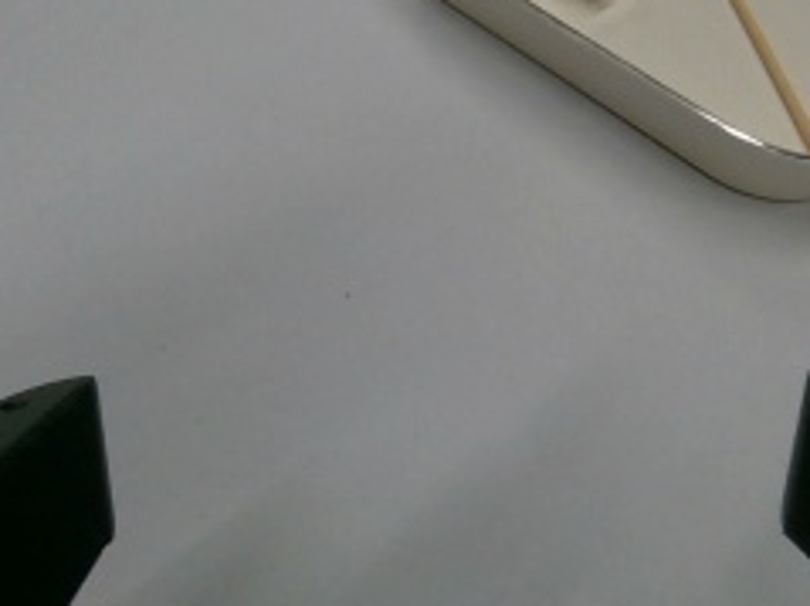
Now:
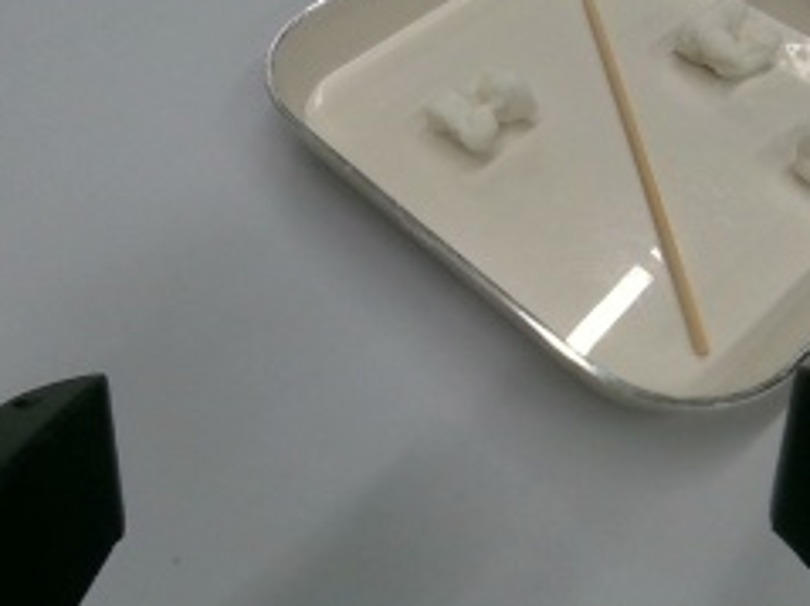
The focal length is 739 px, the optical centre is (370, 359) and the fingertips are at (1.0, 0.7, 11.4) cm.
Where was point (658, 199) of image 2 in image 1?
[764, 43]
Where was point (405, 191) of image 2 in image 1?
[544, 4]
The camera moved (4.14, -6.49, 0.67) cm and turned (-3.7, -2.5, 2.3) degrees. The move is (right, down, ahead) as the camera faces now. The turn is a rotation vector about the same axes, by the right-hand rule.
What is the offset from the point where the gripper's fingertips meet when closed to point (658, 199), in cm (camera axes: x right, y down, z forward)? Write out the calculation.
Same point in image 1: (764, 43)
Lens distortion: small
Corrected for the turn = (764, 43) rotated by (3.7, 2.5, -2.3) degrees = (805, -41)
Parallax in y = -41 - 199 = -240 px
Pixels from centre = -41 - 359 = -400 px
Depth = (focal length * move down - pixels from centre * move ahead) / parallax = (739 * (-6.49) - (-400) * 0.67) / (-240) = (-4796.11 - (-268)) / (-240) = -4528.11 / (-240) = 18.9 cm
Right of the camera = (x - centre x) * depth / focal length = (658 - 370) * 18.9 / 739 = 7.4 cm
Down from the camera = (y - centre y) * depth / focal length = (199 - 359) * 18.9 / 739 = -4.1 cm
From the fingertips = (right, down, depth) - fingertips = (7.4, -4.1, 18.9) - (1.0, 0.7, 11.4) = (6.4, -4.8, 7.5) cm
Would closing now pinch that exact spot? no
